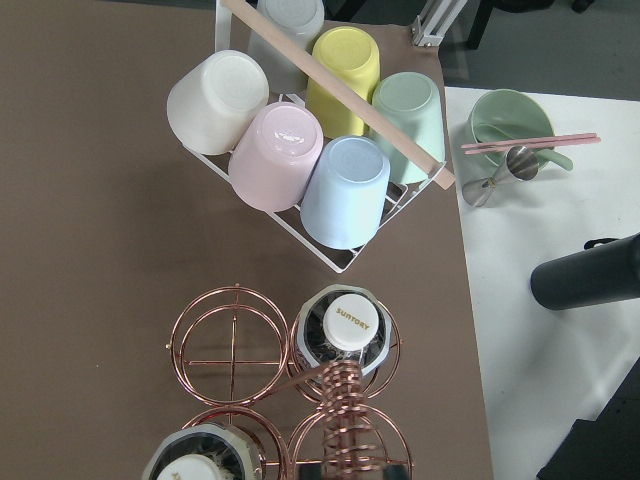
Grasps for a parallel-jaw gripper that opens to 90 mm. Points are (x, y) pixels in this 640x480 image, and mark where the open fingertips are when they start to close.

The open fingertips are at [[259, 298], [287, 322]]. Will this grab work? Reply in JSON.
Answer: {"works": false, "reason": "finger_hits_object"}

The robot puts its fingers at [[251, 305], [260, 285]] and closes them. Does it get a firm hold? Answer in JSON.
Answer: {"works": true}

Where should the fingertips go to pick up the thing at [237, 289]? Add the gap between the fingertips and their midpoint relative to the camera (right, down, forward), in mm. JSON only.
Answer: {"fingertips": [[249, 306], [261, 284]], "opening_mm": 26, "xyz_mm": [-67, 54, 481]}

